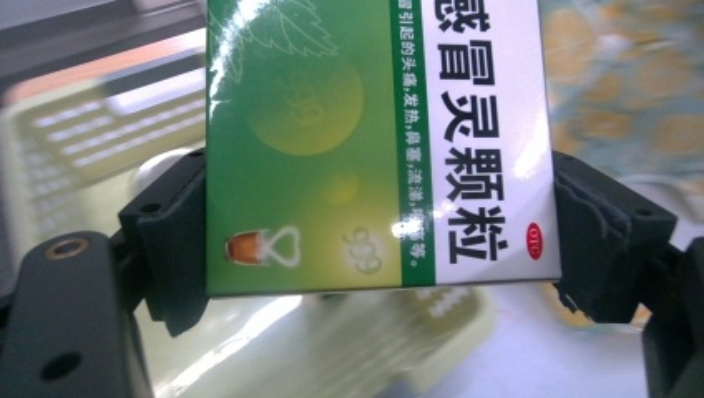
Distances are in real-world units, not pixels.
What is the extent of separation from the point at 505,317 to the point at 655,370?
0.233 metres

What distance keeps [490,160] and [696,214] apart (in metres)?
0.377

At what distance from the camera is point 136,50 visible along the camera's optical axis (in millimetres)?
429

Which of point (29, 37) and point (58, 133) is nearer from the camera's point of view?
point (58, 133)

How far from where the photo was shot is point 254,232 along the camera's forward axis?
8.3cm

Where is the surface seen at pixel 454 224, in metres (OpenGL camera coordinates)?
(0.024, -0.006, -0.085)

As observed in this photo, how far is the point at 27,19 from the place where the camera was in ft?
3.969

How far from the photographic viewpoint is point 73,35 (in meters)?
1.296

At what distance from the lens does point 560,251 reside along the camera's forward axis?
85 mm

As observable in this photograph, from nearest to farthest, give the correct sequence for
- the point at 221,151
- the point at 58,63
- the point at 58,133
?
the point at 221,151
the point at 58,133
the point at 58,63

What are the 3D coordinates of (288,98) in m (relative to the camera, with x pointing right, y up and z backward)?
(-0.015, 0.024, -0.088)

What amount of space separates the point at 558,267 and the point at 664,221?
2.4 cm

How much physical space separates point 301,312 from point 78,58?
1.448m

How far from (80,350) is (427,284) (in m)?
0.064

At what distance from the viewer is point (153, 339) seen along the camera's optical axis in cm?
24.8

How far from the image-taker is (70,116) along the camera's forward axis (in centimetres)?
27.2

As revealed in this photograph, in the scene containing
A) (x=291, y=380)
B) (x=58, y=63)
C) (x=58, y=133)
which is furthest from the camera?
(x=58, y=63)

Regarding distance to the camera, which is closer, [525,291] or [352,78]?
[352,78]

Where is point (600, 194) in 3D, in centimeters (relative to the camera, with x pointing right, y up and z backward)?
(5.3, 0.1, -7.5)

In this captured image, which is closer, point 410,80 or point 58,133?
point 410,80

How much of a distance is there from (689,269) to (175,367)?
27.0 cm

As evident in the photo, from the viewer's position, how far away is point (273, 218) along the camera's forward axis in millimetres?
84

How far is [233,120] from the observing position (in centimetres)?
8.7
